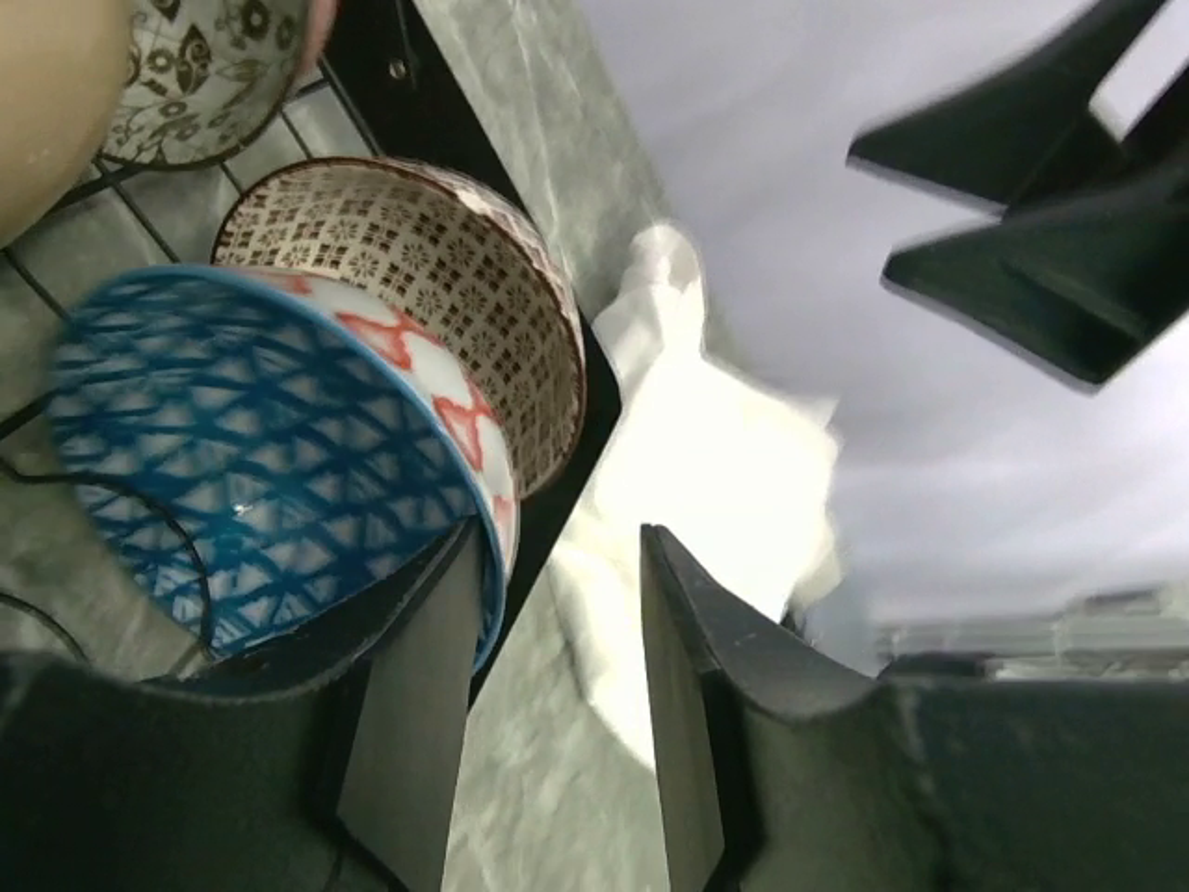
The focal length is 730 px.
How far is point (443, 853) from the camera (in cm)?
11.1
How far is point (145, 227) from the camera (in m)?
0.224
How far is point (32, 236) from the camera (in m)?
0.197
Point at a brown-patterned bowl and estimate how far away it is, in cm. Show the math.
Location: (446, 279)
Endpoints: (279, 170), (585, 404)
Size in pixels = √((585 − 279)² + (404 − 170)²) = 385 px
Real size ≈ 9.9 cm
Distance = focal length × real size ÷ size in pixels = 730 × 9.9 ÷ 385 = 18.8 cm
